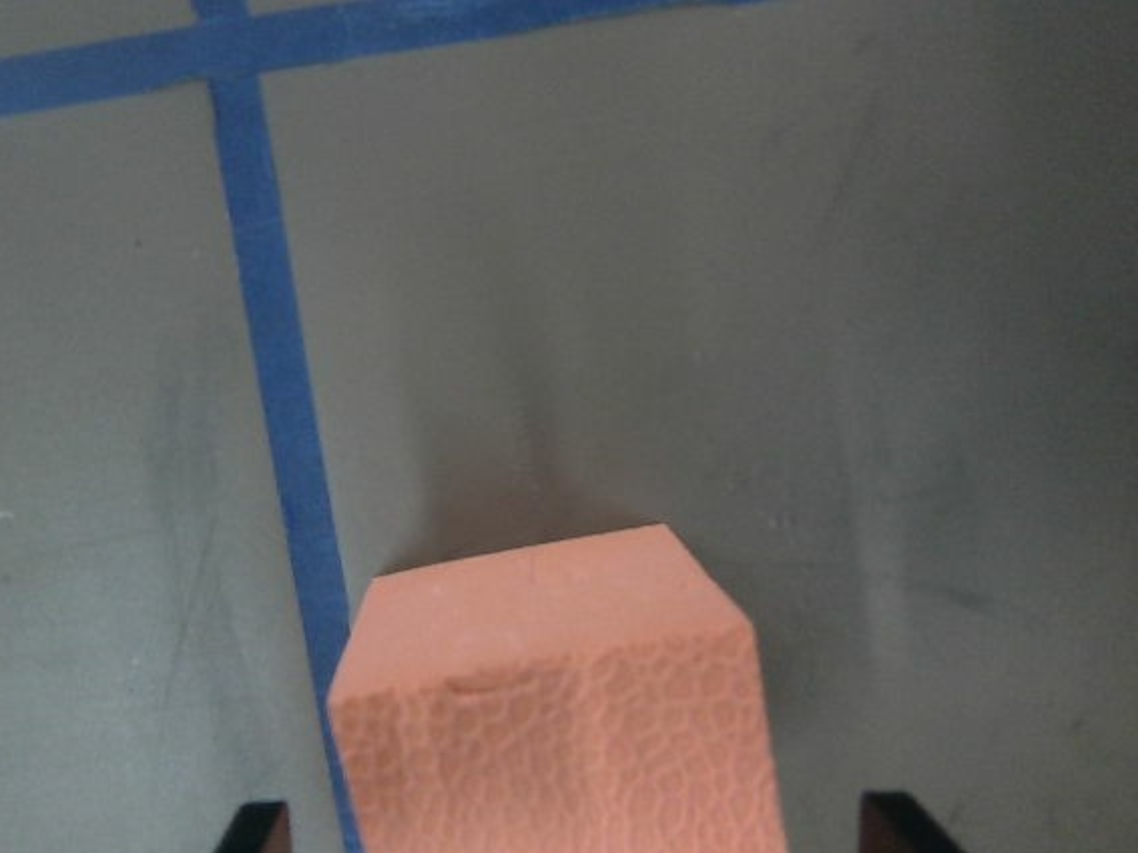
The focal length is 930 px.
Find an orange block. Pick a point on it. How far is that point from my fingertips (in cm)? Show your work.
Where the fingertips would meet: at (568, 818), depth: about 16.0 cm
Orange block: at (550, 725), depth: about 13.0 cm
Forward = object depth - fingertip depth = 13.0 - 16.0 = -3.0 cm
Right of the fingertips: about -0.5 cm
Down from the fingertips: about -2.4 cm
Distance = sqrt(forward^2 + right^2 + down^2) = sqrt((-3.0)^2 + (-0.5)^2 + (-2.4)^2) = 3.9 cm
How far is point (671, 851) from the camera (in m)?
0.133
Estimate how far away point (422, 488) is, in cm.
18.5
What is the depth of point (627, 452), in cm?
18.4
